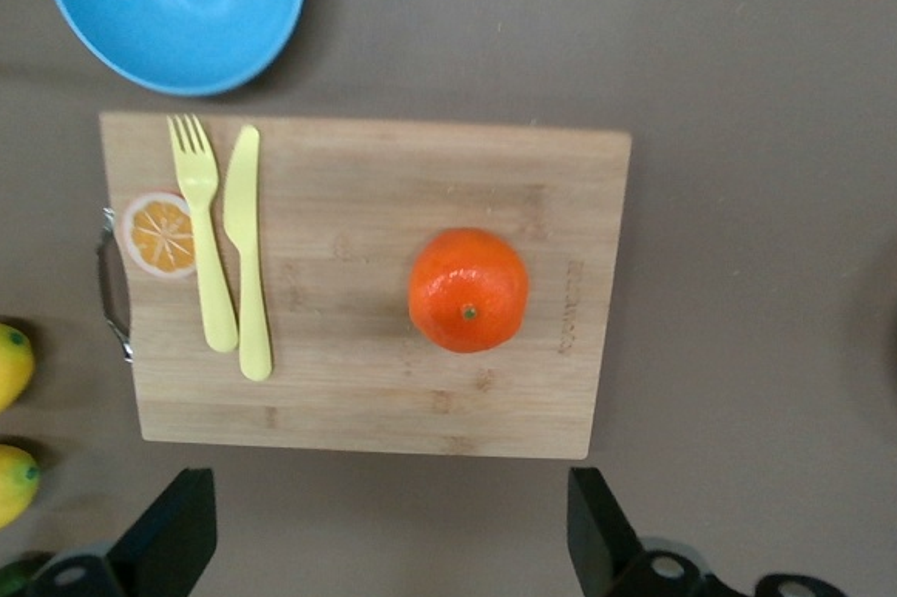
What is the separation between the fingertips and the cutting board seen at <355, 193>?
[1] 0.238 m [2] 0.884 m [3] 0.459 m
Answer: [1]
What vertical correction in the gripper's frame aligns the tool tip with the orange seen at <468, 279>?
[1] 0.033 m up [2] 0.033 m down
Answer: [1]
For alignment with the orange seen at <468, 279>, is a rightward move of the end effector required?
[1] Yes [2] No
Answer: [1]
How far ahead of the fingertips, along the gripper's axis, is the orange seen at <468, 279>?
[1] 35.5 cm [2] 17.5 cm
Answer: [2]
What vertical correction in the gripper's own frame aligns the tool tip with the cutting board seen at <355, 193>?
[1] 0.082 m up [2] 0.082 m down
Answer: [1]
